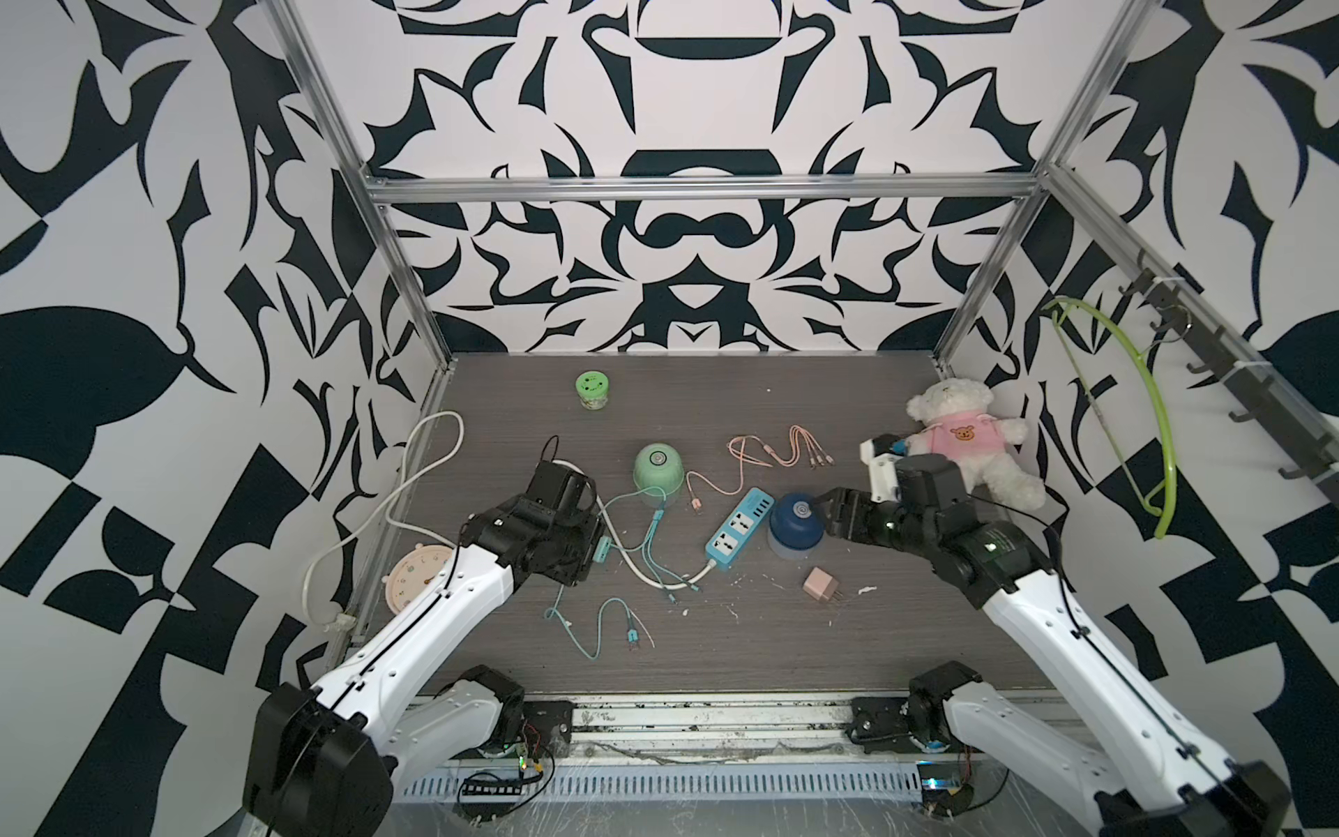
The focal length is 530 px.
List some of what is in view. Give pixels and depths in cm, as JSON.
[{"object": "green lidded round tin", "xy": [593, 388], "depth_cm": 109.9}, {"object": "pink charger plug cube", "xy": [820, 584], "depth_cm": 86.5}]
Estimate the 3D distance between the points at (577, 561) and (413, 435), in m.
0.61
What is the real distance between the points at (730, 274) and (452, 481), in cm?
69.7
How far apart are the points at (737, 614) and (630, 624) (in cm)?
17.3
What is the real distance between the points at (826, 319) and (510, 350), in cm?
73.9
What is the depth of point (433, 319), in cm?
117.1
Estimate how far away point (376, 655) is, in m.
0.44
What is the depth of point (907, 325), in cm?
121.5
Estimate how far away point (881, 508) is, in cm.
66.5
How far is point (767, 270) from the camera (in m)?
1.10
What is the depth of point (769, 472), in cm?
101.7
